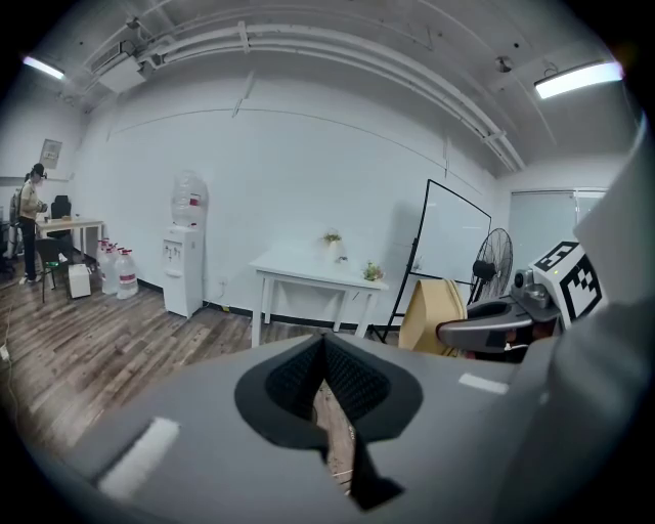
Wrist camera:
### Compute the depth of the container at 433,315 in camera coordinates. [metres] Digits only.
0.15

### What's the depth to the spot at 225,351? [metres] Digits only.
0.99

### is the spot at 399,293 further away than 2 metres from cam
No.

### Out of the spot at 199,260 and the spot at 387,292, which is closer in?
spot at 199,260

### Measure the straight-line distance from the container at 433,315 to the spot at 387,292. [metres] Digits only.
1.72

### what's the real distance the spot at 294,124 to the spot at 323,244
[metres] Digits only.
1.27

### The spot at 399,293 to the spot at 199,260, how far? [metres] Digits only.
2.01

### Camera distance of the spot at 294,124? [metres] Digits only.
1.24

